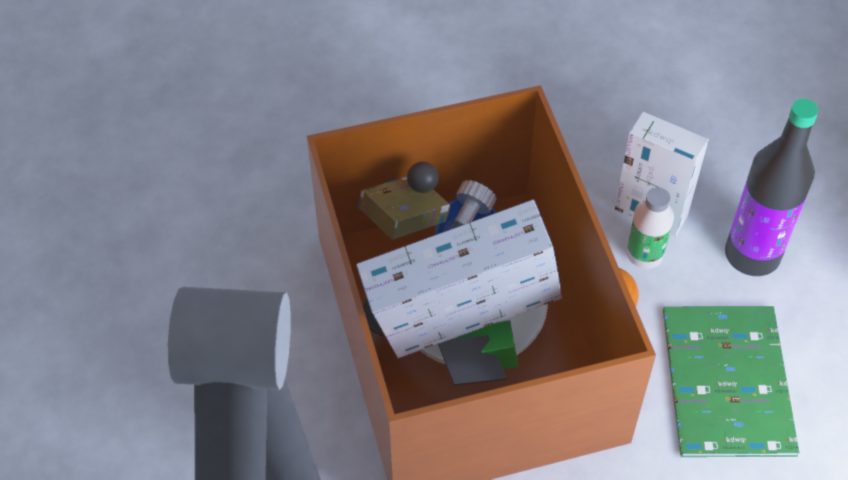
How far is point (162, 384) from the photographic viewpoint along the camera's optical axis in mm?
1691

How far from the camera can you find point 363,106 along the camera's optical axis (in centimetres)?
194.4

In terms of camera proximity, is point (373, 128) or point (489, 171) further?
point (489, 171)

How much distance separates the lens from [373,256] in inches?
70.64

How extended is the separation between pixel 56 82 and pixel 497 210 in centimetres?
68.2

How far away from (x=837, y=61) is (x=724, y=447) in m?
0.677

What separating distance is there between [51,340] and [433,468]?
0.540 meters

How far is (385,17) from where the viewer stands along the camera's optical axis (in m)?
2.043

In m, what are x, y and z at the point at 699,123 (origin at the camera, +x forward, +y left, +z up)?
(1.924, -0.395, 0.167)

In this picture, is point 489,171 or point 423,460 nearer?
point 423,460

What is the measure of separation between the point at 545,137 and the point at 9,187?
2.467 ft

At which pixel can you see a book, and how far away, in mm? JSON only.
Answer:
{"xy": [729, 382], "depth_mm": 1678}

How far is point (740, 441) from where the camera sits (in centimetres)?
163.2

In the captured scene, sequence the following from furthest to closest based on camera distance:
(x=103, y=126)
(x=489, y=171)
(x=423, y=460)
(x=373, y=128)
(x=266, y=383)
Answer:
(x=103, y=126)
(x=489, y=171)
(x=373, y=128)
(x=423, y=460)
(x=266, y=383)

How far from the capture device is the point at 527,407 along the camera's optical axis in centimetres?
148.0

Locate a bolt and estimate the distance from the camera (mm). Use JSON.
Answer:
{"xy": [473, 202], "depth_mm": 1683}

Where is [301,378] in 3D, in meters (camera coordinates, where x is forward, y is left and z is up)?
(1.695, 0.155, -0.175)

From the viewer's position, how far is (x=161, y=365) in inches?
67.16

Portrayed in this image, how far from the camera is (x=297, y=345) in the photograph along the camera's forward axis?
1.722 meters
